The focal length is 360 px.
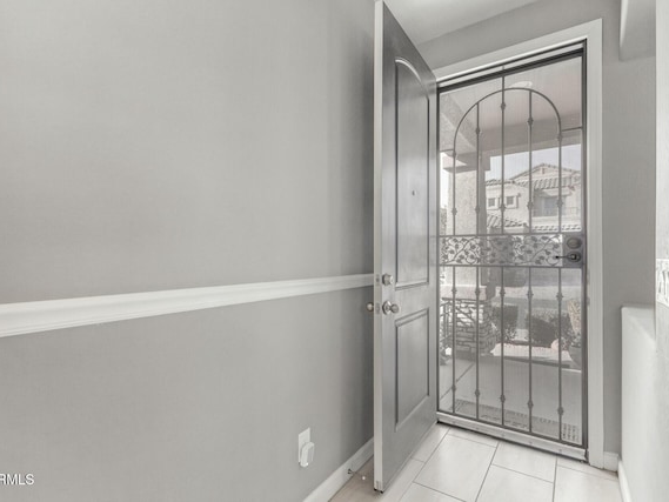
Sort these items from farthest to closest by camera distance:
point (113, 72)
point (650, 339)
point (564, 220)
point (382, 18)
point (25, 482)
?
point (564, 220), point (382, 18), point (650, 339), point (113, 72), point (25, 482)

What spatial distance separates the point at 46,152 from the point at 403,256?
1.50 meters

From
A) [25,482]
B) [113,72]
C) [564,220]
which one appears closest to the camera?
[25,482]

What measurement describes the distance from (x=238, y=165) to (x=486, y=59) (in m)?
1.85

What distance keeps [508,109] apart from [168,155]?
6.78ft

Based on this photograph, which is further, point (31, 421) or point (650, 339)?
point (650, 339)

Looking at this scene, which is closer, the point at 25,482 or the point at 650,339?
the point at 25,482

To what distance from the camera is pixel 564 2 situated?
202 cm

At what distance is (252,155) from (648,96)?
1.98 metres

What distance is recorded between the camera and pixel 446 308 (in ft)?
7.99

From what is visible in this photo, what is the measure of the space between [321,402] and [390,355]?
396mm

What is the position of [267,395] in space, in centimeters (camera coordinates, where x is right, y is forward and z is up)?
(-25, 130, -53)

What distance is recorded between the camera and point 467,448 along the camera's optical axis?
2074 mm

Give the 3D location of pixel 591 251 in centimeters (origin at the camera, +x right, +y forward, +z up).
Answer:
(136, 193, 0)

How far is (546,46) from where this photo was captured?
80.7 inches

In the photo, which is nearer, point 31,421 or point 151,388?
point 31,421

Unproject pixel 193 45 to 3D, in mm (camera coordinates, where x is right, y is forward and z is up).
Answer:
(-415, 1045, 605)

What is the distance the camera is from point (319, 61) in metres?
1.58

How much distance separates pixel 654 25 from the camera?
160 centimetres

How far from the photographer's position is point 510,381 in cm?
220

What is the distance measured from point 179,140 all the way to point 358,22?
1.36 meters

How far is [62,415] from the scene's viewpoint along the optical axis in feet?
2.50

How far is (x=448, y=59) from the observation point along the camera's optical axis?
2388 millimetres
